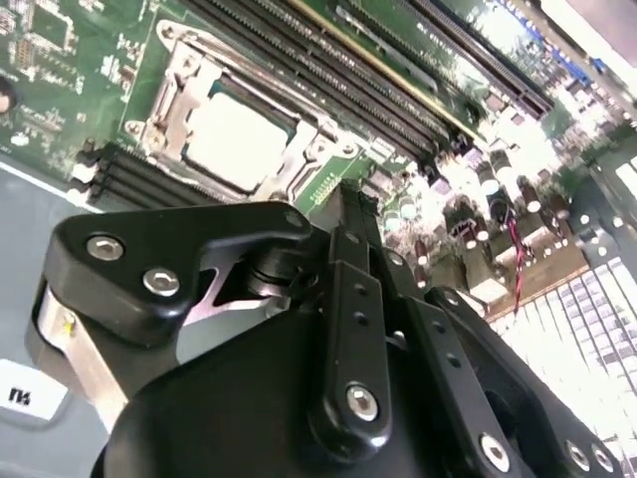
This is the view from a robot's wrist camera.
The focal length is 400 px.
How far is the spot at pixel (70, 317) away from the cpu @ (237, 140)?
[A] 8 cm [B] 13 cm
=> [B] 13 cm
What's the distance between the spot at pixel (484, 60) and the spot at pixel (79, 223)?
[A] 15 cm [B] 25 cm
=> [A] 15 cm
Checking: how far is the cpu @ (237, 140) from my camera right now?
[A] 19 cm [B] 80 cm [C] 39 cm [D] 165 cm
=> [A] 19 cm
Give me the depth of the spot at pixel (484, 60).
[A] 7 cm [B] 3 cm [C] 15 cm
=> [C] 15 cm
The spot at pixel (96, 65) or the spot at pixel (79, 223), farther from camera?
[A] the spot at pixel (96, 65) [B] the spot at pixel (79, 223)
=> [A] the spot at pixel (96, 65)
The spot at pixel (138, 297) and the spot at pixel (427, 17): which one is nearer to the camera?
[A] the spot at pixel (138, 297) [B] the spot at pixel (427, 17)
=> [A] the spot at pixel (138, 297)
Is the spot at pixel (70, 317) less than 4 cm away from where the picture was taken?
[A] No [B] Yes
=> [A] No
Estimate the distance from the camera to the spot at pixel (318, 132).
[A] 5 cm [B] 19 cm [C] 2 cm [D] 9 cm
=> [B] 19 cm
